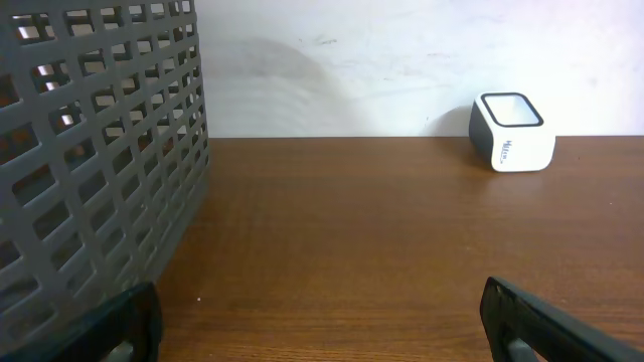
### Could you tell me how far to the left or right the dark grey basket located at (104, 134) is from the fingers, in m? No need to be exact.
left: 0.15 meters

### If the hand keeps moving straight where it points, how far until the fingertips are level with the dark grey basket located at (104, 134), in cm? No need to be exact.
~14 centimeters

